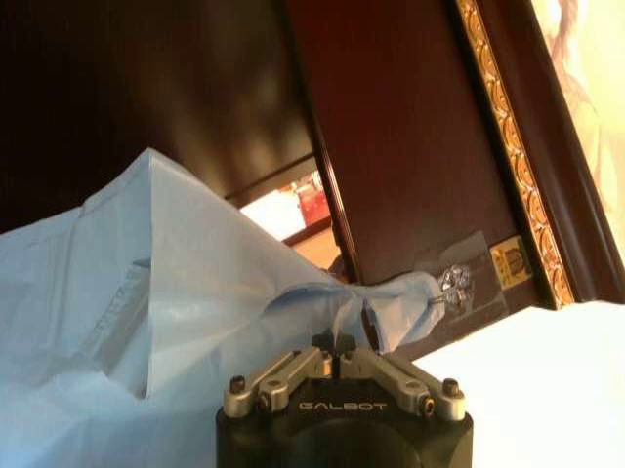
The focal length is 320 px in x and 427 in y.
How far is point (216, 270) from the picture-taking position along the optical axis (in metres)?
0.221

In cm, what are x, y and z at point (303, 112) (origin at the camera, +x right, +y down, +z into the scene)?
(-1.2, -8.1, 27.5)

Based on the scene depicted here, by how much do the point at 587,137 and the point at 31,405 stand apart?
1.489 ft

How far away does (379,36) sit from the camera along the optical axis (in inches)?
10.37

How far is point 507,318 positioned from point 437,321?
0.206ft

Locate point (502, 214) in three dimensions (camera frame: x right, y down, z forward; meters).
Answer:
(0.150, -0.014, 0.255)

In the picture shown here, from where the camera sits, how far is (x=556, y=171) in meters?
0.235

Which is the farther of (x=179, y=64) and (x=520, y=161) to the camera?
(x=179, y=64)

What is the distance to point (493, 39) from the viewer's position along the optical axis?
24.7cm

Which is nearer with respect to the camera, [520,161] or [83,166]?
[520,161]

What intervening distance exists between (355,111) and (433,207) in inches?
3.38

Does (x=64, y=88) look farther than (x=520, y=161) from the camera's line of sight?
Yes

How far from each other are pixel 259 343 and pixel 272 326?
0.013 metres

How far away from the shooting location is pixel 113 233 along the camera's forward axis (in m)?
0.264

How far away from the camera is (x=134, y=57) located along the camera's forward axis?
0.928 ft

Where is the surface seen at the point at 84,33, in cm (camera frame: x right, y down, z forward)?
(-20.9, -13.8, 28.4)

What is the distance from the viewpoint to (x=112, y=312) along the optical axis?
25.3 cm

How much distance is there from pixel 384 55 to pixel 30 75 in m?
0.314

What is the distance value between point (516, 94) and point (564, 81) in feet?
0.154

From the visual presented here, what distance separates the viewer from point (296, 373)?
0.150m

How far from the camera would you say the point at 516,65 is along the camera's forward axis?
0.796 feet
